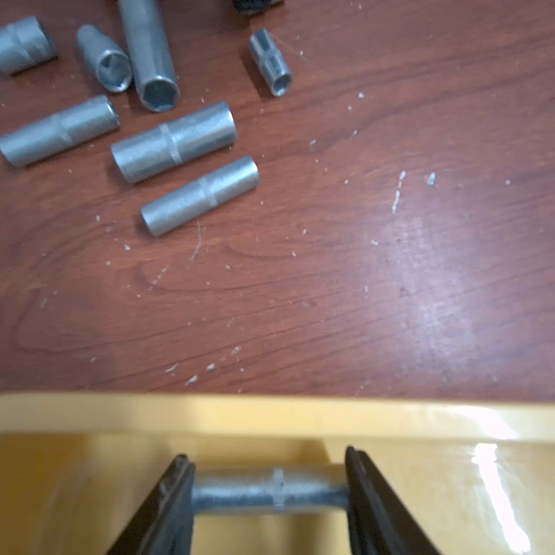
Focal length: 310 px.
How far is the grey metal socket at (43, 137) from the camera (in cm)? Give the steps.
Physical size ~ 4.8 cm
Edge pixels: (3, 154), (114, 109)
Apparent size = sqrt((114 - 3)**2 + (154 - 109)**2) = 120 px
Distance from the camera = focal length * physical size / apparent size = 310 * 4.8 / 120 = 12.4 cm
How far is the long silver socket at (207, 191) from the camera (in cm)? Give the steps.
Physical size ~ 4.8 cm
Edge pixels: (145, 223), (257, 167)
Apparent size = sqrt((257 - 145)**2 + (223 - 167)**2) = 125 px
Distance from the camera = focal length * physical size / apparent size = 310 * 4.8 / 125 = 11.9 cm
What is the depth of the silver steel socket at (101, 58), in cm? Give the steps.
Physical size ~ 1.5 cm
Edge pixels: (89, 69), (118, 46)
Apparent size = sqrt((118 - 89)**2 + (69 - 46)**2) = 37 px
Distance from the camera = focal length * physical size / apparent size = 310 * 1.5 / 37 = 12.6 cm
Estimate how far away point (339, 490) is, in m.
0.086
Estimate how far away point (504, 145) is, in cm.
12.9
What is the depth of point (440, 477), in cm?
10.5
